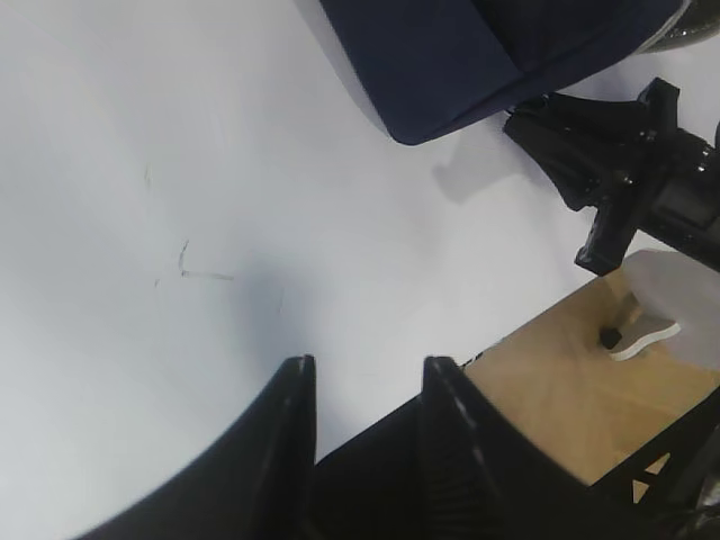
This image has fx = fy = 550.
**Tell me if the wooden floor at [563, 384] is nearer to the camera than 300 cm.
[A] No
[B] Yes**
B

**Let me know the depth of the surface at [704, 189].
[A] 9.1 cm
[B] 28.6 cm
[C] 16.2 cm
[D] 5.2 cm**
B

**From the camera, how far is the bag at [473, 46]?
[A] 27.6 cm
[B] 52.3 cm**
A

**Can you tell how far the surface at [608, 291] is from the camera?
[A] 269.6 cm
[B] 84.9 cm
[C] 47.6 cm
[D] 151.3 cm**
D

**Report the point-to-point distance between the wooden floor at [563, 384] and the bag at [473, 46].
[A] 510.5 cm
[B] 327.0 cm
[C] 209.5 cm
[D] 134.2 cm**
D

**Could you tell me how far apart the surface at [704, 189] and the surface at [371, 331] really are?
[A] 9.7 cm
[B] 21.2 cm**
B

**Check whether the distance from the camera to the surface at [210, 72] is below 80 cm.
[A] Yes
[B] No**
A

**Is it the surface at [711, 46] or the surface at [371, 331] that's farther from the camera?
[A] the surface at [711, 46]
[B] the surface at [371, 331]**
A

